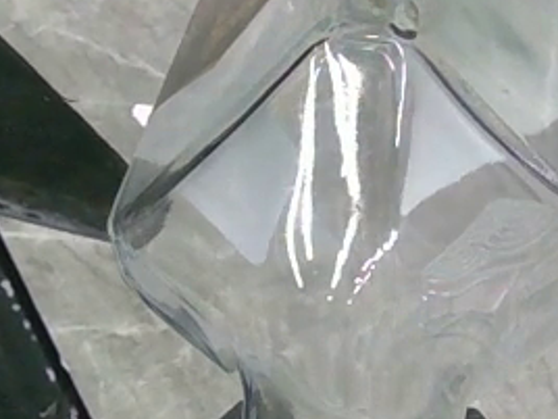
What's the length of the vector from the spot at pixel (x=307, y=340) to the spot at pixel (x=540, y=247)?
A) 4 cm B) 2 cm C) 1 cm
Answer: A)
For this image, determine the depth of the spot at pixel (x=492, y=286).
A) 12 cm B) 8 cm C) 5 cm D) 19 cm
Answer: A)
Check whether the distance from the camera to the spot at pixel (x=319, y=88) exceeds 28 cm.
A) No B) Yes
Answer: A)
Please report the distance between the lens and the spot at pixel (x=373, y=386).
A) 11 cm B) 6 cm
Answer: A)
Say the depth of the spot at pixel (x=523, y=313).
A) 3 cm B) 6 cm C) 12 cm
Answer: C)
